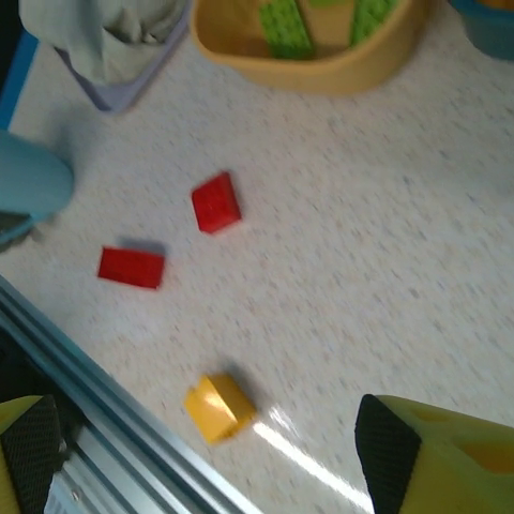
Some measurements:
Operator: Hauling the light-blue mug over to the yellow lego near <217, 407>, which side of the light-blue mug is the trailing side, left or right? Answer in JSON.
Robot: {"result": "left"}
Operator: Putting the light-blue mug and the yellow lego near <217, 407> in a lunchbox without changing their sideways order in the image, on which side does the yellow lego near <217, 407> end up: left or right? Answer in JSON.
Robot: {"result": "right"}
Operator: Pushing the crumpled cloth near <108, 32> from its left side in the image, would it travel toward the edge or the middle of the photo? Answer in JSON.
Robot: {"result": "the middle"}
